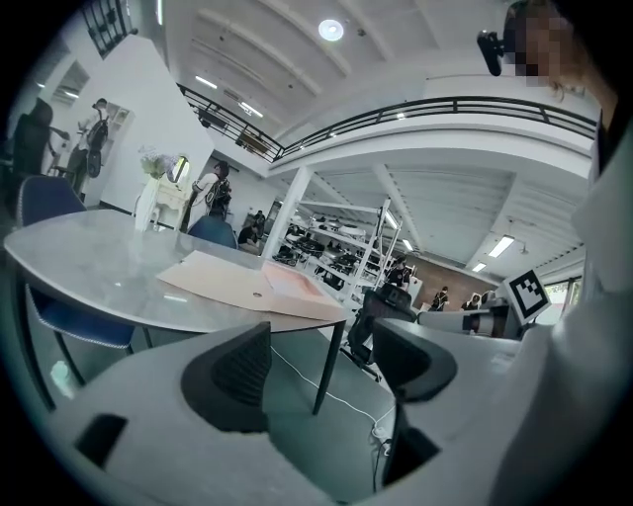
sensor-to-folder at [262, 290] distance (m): 0.47
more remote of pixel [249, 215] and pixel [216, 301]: pixel [249, 215]
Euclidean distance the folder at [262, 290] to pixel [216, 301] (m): 0.18
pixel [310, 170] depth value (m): 3.00
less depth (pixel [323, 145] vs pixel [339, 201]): pixel [323, 145]
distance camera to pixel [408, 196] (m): 2.73
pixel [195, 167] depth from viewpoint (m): 2.30
